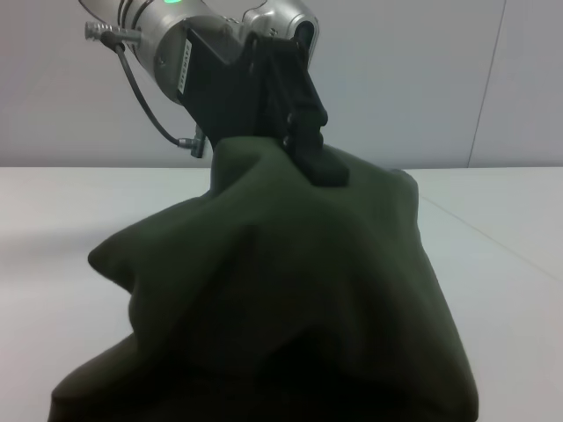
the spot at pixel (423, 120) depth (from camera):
0.905 metres
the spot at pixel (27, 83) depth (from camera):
0.699 metres
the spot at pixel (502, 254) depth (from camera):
0.598 metres
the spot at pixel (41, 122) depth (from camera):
0.723 metres
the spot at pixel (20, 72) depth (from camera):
0.691 metres
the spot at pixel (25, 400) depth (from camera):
0.320 metres
